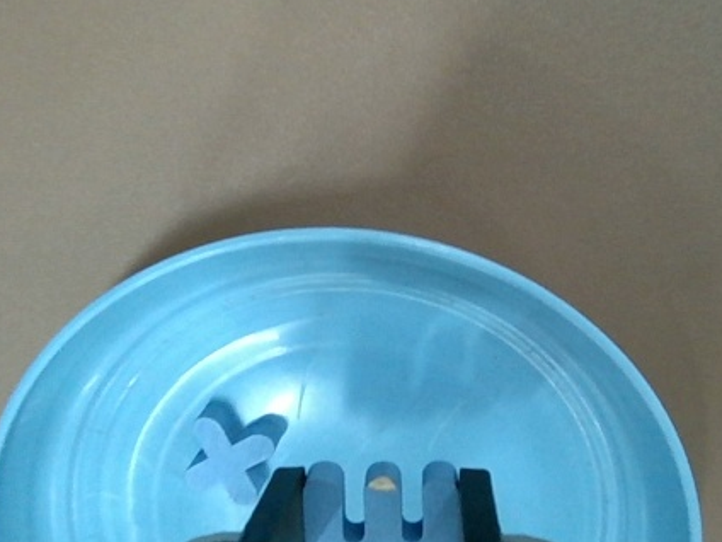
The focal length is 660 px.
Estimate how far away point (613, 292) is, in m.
0.190
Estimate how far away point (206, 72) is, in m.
0.175
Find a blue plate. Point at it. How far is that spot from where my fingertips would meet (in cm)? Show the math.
Where the fingertips would meet: at (379, 529), depth ≈ 16.4 cm
Blue plate: at (356, 350), depth ≈ 18.8 cm
Forward = object depth - fingertip depth = 18.8 - 16.4 = 2.4 cm
Right of the fingertips ≈ -0.8 cm
Down from the fingertips ≈ -4.2 cm
Straight-line distance = sqrt(forward^2 + right^2 + down^2) = sqrt(2.4^2 + (-0.8)^2 + (-4.2)^2) = 4.9 cm
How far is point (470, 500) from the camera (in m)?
0.142
